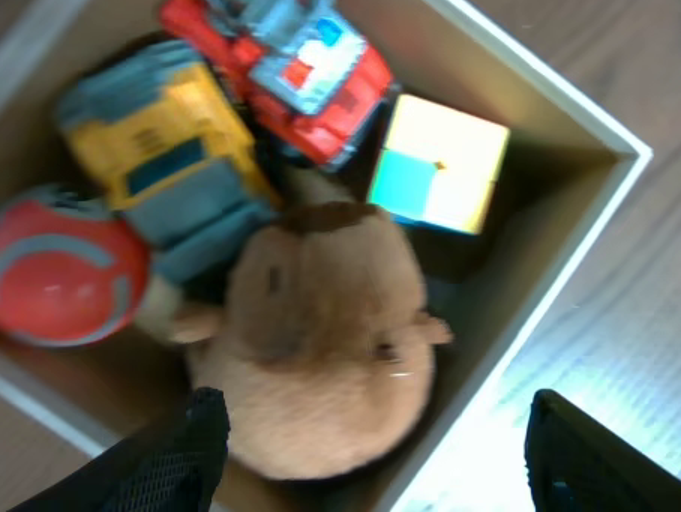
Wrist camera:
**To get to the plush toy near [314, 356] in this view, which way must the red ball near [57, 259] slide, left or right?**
Right

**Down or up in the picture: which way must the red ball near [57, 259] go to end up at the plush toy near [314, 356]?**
Down

